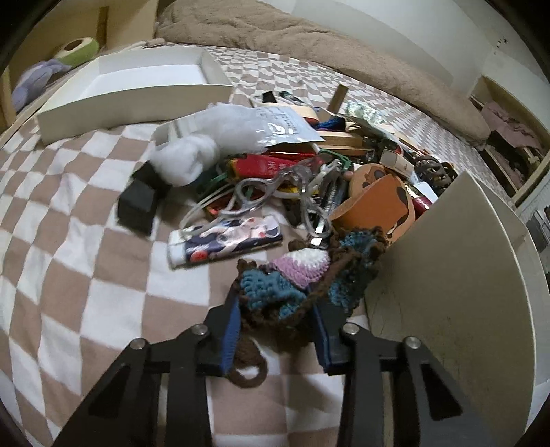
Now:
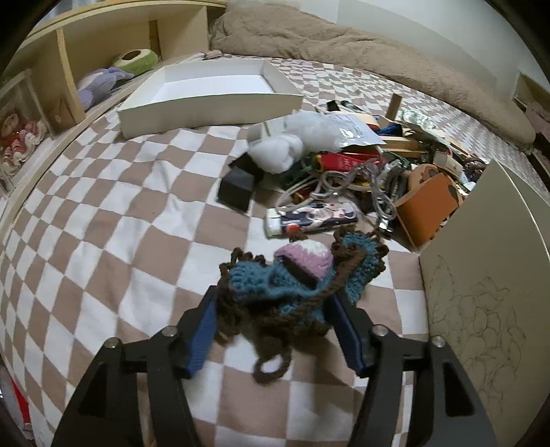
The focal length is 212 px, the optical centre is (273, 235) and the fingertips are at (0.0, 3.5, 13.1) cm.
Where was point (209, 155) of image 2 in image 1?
[118, 162]
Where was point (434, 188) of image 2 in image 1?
[381, 193]
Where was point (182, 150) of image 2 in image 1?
[92, 157]
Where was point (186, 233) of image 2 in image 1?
[86, 267]
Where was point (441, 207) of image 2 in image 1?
[388, 214]
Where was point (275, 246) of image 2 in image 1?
[179, 280]
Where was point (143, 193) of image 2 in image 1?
[49, 215]
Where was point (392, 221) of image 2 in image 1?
[327, 238]
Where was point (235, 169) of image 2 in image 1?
[136, 181]
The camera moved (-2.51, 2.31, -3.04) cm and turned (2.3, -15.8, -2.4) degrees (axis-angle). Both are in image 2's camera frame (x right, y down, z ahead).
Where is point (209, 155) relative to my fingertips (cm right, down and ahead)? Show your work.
Same point in image 1: (118, 162)
Lens distortion: too large to triangulate
Depth by eye ≈ 21.8 cm
Right of the camera ≈ -7.1 cm
Down from the camera ≈ -9.0 cm
From the fingertips = (right, down, depth) − fingertips = (-7.1, -9.0, 21.8) − (0.0, 3.5, 13.1) = (-7.1, -12.5, 8.7) cm
If I closed now, would that point be between the fingertips? no
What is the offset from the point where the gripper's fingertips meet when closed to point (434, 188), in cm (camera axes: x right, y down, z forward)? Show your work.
Same point in image 1: (381, 193)
Lens distortion: too large to triangulate
Depth by eye ≈ 16.7 cm
Right of the camera ≈ 16.6 cm
Down from the camera ≈ -4.9 cm
From the fingertips = (right, down, depth) − fingertips = (16.6, -4.9, 16.7) − (0.0, 3.5, 13.1) = (16.6, -8.4, 3.6) cm
If I closed now, would that point be between the fingertips? no
